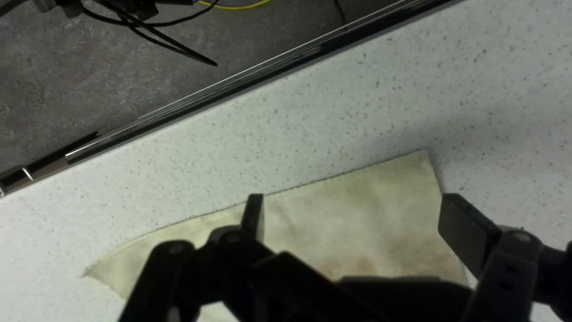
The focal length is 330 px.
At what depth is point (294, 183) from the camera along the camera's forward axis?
0.793ft

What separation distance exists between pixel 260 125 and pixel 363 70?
76mm

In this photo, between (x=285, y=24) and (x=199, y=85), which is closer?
(x=285, y=24)

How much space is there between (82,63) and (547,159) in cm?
140.8

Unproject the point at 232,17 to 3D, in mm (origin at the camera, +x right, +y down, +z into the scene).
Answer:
(-180, -472, 1075)

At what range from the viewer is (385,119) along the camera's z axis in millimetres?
210

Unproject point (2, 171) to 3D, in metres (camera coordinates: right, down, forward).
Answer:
(-1.269, 0.045, 1.460)

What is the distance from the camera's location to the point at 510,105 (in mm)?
196

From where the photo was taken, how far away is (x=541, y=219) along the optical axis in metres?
0.222

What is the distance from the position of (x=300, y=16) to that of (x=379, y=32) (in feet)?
3.063

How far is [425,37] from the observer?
0.188 m

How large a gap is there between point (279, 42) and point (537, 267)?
1.085 metres

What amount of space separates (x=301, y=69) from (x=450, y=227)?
0.407ft

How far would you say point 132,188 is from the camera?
26.5cm

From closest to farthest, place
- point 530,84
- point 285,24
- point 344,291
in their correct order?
1. point 344,291
2. point 530,84
3. point 285,24

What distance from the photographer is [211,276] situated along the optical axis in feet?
0.370

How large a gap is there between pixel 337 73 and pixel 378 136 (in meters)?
0.050

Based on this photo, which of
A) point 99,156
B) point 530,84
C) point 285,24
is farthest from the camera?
point 285,24

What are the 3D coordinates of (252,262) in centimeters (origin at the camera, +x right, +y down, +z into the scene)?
(-1.0, 2.9, 9.6)

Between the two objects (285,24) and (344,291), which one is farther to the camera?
(285,24)

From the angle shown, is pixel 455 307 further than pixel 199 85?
No

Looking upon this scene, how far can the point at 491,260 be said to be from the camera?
3.73 inches

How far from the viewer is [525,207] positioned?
22.0 cm
